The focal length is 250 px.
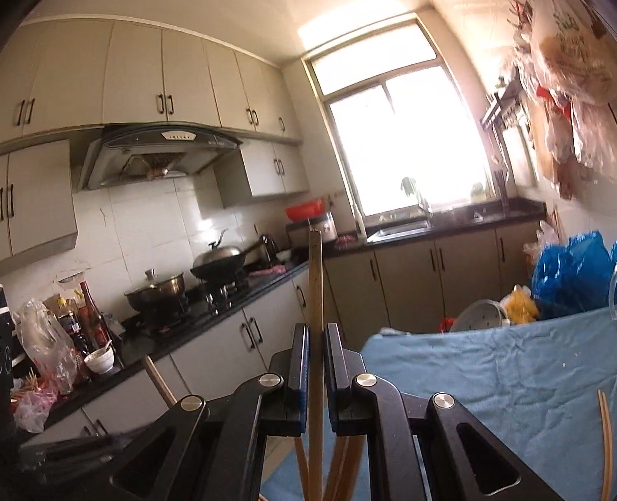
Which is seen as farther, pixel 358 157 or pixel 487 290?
pixel 358 157

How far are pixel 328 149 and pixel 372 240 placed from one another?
0.95 m

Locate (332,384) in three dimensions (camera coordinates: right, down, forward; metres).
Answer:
(0.008, 0.045, 0.075)

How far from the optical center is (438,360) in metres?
0.39

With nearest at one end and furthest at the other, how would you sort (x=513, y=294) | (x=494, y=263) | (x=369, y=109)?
1. (x=513, y=294)
2. (x=494, y=263)
3. (x=369, y=109)

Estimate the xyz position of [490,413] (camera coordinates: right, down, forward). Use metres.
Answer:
(0.253, 0.222, 0.226)

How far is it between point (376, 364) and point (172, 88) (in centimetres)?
152.5

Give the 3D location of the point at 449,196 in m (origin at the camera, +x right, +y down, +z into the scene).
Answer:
(1.072, -0.428, 1.694)

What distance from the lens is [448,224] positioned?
1.29 meters

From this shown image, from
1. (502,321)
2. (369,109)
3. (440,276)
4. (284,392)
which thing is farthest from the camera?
(369,109)

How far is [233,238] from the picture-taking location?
1.76 metres

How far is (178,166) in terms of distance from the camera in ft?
4.30

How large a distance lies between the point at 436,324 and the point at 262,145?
5.560 ft

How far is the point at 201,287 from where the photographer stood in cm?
138.5

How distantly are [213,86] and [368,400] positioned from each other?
174.1 centimetres

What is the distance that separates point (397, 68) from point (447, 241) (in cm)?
151.3

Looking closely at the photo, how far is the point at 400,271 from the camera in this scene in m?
1.41

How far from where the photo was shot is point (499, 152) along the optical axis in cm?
125.8

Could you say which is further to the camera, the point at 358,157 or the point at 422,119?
the point at 358,157

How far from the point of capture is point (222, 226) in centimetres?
169.9

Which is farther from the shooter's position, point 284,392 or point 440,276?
point 440,276

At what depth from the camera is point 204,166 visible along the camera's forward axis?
1.44 meters

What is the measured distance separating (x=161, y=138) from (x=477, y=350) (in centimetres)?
127.6
